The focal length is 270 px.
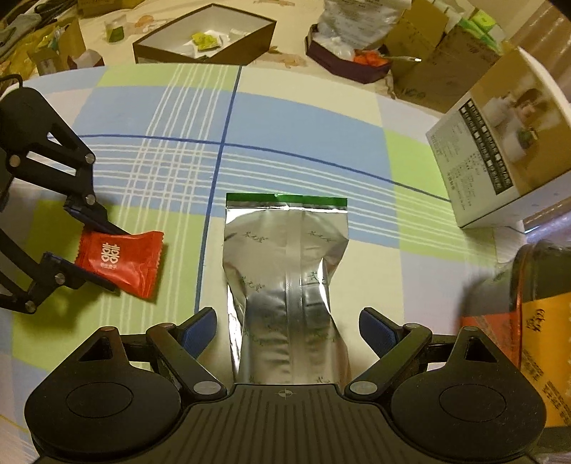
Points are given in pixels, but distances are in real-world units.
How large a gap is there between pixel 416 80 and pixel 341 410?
100.2 cm

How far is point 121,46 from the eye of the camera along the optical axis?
54.0 centimetres

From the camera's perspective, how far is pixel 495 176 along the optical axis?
0.20 metres

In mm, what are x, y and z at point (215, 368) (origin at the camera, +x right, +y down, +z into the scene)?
(-48, 81, 163)

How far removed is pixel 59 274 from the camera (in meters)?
0.12

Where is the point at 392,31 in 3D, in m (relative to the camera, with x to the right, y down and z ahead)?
(0.399, -0.816, 0.699)

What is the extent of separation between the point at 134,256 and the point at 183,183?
0.227 feet

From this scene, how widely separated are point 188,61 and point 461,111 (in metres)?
0.55

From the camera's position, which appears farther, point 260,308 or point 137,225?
point 137,225

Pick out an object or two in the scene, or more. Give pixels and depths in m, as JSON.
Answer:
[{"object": "white box", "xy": [500, 154], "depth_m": 0.185}]

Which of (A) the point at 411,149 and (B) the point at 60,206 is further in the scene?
(A) the point at 411,149

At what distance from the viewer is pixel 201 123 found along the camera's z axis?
0.21m

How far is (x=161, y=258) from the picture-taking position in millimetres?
175

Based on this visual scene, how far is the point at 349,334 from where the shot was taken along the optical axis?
193mm

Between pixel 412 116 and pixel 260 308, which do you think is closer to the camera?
pixel 260 308

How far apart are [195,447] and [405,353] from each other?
0.205ft

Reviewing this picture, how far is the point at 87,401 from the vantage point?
42mm

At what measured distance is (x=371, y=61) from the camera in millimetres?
687
